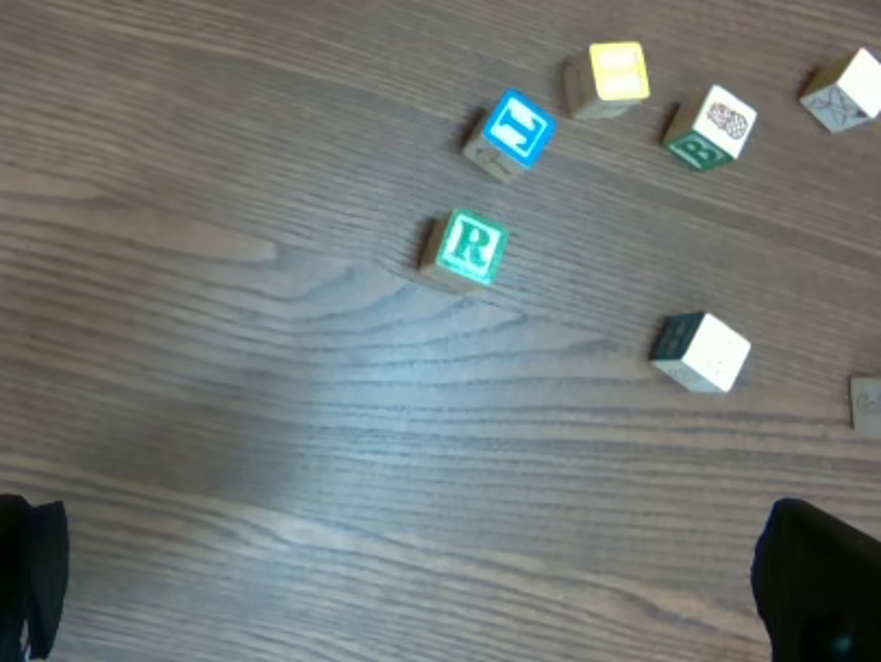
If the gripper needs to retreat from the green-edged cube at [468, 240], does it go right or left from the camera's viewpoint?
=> left
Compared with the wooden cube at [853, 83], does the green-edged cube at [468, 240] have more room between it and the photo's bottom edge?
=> no
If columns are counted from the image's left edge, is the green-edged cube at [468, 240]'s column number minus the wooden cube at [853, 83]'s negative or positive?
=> negative
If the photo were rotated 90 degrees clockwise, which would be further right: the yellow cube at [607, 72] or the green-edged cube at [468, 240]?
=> the yellow cube
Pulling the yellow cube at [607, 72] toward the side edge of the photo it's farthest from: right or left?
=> left
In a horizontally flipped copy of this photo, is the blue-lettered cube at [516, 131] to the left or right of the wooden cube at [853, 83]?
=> right
